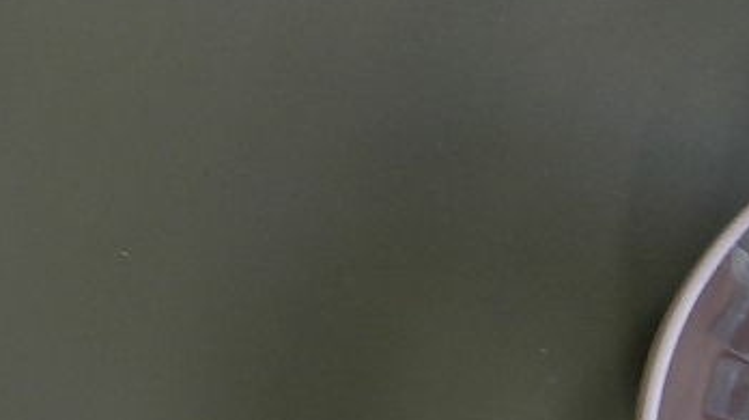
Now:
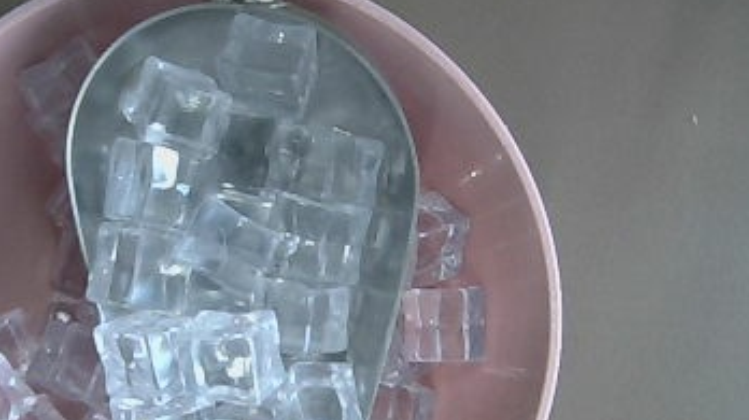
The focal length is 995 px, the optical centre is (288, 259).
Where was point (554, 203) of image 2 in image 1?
out of view
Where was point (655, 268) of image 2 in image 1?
out of view
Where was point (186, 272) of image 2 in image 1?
out of view
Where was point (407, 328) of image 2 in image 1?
out of view
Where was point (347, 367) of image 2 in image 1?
out of view
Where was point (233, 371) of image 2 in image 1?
out of view
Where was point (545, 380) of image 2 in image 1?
out of view
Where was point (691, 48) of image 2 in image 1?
out of view
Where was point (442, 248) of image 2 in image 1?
out of view
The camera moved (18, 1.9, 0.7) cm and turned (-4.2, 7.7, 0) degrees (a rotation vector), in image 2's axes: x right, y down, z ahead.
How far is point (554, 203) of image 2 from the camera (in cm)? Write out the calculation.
Match in image 1: out of view, so can't triangulate
Depth by eye: about 37.4 cm
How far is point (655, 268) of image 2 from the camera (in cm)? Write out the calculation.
Match in image 1: out of view, so can't triangulate
Depth by eye: about 37.6 cm
